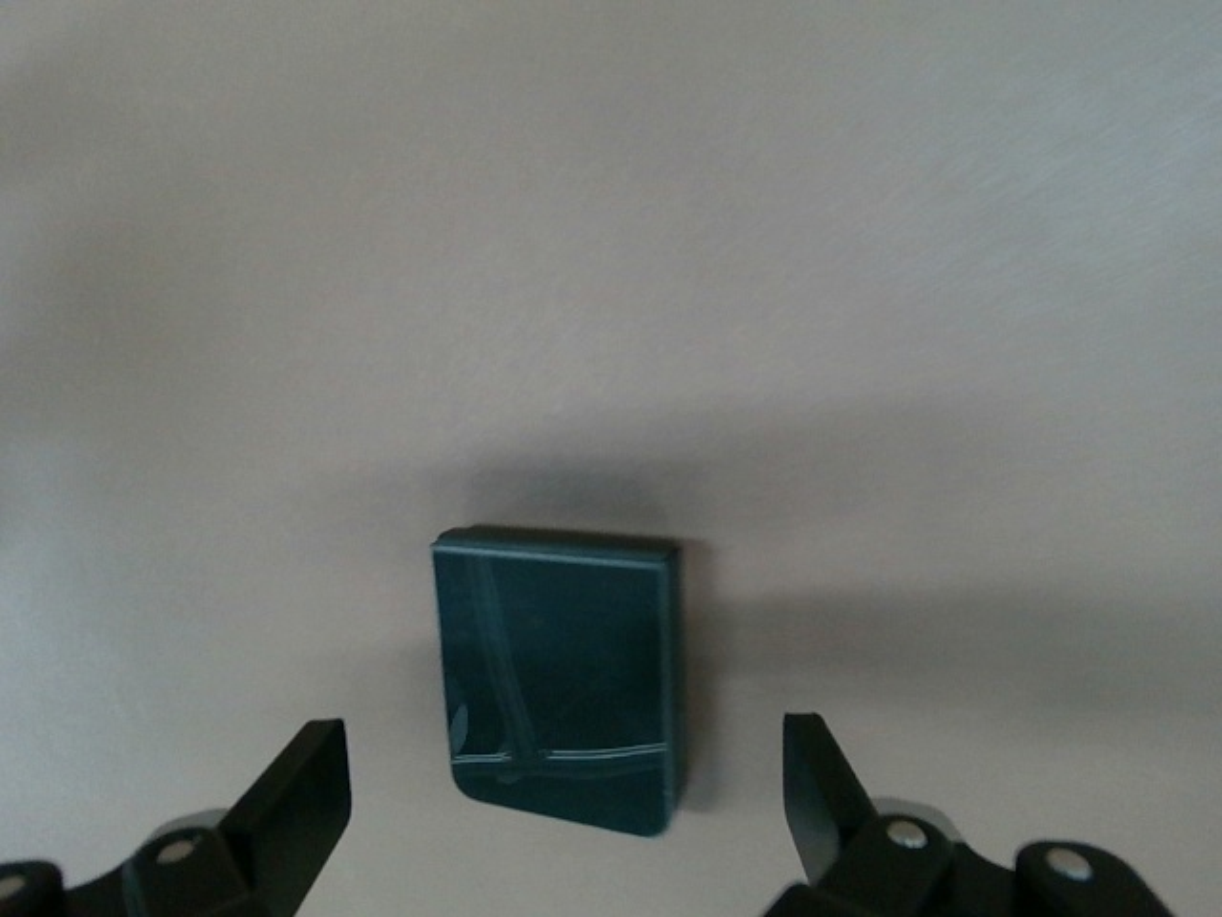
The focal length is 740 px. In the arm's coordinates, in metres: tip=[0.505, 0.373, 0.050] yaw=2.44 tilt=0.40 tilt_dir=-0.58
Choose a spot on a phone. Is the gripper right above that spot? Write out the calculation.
Phone: pixel (560, 681)
Where the gripper would land: (625, 665)
Gap right in the image ~ -0.020 m
Gap up in the image ~ -0.008 m
Image right, in the arm's axes = (cos(yaw), sin(yaw)) = (cos(2.44), sin(2.44)) = (-0.764, 0.645)
Image up, in the arm's axes = (-sin(yaw), cos(yaw)) = (-0.645, -0.764)
Move = gap right * image right + gap up * image up = -0.020 * (-0.764, 0.645) + (-0.008) * (-0.645, -0.764) = (0.020, -0.007) m
Target = tip + move = (0.505, 0.373) + (0.020, -0.007) = (0.525, 0.366) m
Distance to move = sqrt(0.020**2 + (-0.007)**2) = 0.021 m
Lined up (within 0.02 m)? 0.021 >= 0.02, so no
